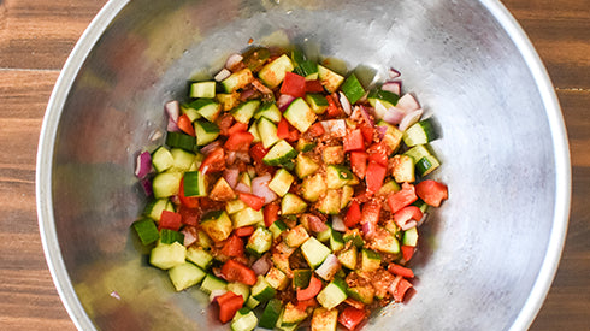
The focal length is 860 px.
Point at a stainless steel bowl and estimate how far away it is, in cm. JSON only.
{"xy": [355, 29], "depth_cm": 49.3}
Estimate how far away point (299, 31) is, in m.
0.49
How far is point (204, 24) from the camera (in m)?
0.47
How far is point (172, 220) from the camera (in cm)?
48.2
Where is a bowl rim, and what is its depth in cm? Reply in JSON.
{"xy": [57, 250], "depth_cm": 42.1}
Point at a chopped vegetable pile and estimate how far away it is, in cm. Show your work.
Position in the image: (289, 194)
Endpoints: (147, 206), (443, 184)
Apparent size = sqrt((443 - 147)**2 + (206 - 184)**2) = 297 px
Real size ~ 17.3 cm
Depth = focal length * real size / apparent size = 860 * 17.3 / 297 = 50.1 cm
